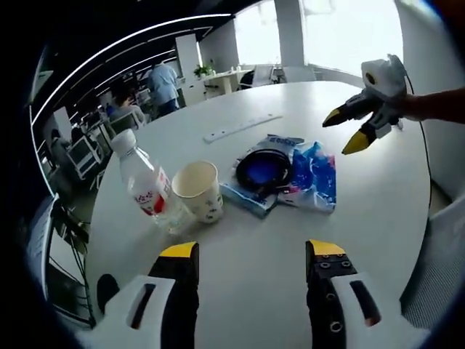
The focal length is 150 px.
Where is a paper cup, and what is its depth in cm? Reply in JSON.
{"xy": [194, 185], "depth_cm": 23.2}
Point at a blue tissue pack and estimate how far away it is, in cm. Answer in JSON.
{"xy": [310, 190], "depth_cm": 21.0}
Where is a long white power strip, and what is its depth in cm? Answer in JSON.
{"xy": [220, 134], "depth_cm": 46.6}
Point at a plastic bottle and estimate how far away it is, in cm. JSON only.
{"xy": [146, 181], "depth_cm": 15.4}
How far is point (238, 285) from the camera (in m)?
0.17
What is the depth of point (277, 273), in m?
0.17
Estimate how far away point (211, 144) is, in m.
0.43
